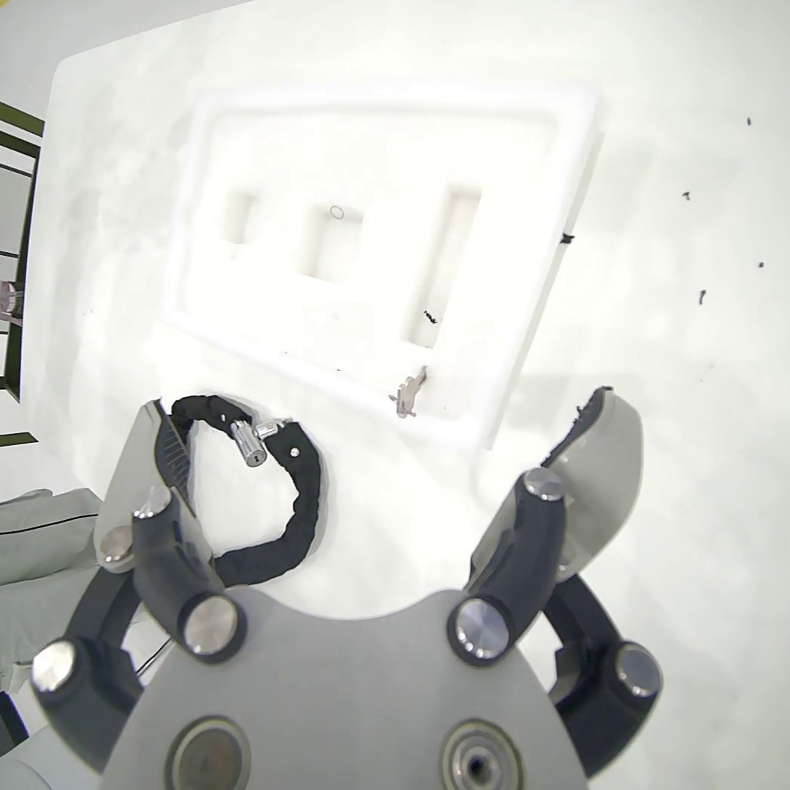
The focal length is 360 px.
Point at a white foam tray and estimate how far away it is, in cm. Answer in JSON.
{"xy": [332, 218], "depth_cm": 25.9}
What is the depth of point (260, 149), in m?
0.283
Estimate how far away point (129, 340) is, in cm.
43.6
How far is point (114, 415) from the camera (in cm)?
46.5
